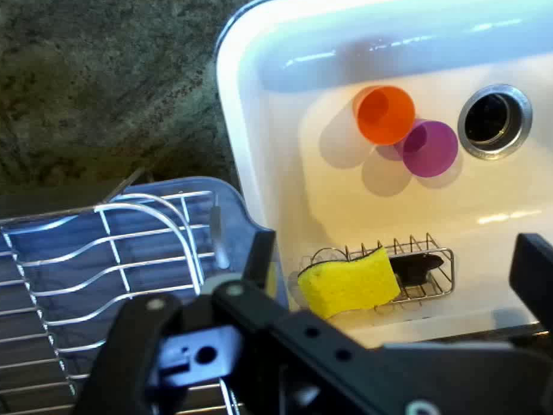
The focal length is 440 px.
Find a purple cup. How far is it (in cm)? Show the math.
Pixel: (428, 148)
Endpoints: (409, 170), (448, 126)
Apparent size = √((448 - 409)² + (170 - 126)²) = 59 px
Real size ≈ 8.0 cm
Distance = focal length × real size / apparent size = 440 × 8.0 / 59 = 59.7 cm
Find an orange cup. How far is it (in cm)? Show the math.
Pixel: (382, 103)
Endpoints: (354, 115), (414, 115)
Apparent size = 414 - 354 = 60 px
Real size ≈ 7.8 cm
Distance = focal length × real size / apparent size = 440 × 7.8 / 60 = 57.2 cm
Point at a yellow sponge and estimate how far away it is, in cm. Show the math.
Pixel: (343, 285)
Endpoints: (303, 295), (393, 274)
Apparent size = √((393 - 303)² + (295 - 274)²) = 92 px
Real size ≈ 11.5 cm
Distance = focal length × real size / apparent size = 440 × 11.5 / 92 = 55.0 cm
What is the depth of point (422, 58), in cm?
61.0
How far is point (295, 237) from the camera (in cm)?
65.3
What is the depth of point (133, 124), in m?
0.412
